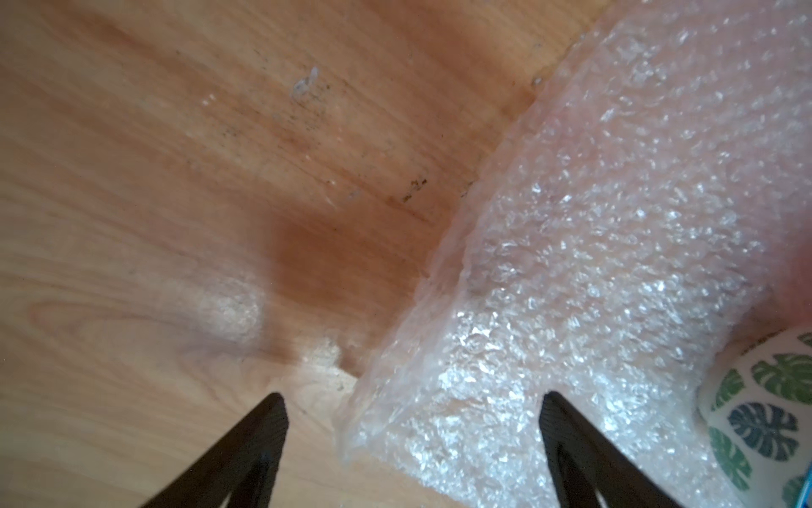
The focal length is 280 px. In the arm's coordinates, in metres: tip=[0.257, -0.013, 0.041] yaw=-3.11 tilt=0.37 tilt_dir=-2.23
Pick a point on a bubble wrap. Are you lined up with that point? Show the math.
Bubble wrap: pixel (627, 233)
Spot straight below the gripper: (392, 361)
Gap right in the image ≈ 0.108 m
Gap up in the image ≈ 0.049 m
Image right, in the arm's axes = (cos(yaw), sin(yaw)) = (cos(-3.11), sin(-3.11)) = (-1.000, -0.032)
Image up, in the arm's axes = (-sin(yaw), cos(yaw)) = (0.032, -1.000)
Move = gap right × image right + gap up × image up = 0.108 × (-1.000, -0.032) + 0.049 × (0.032, -1.000) = (-0.106, -0.052) m
Target = tip + move = (0.257, -0.013) + (-0.106, -0.052) = (0.151, -0.065) m
Distance to move = √((-0.106)² + (-0.052)²) = 0.118 m
Lined up (within 0.02 m)? 0.118 ≥ 0.02, so no
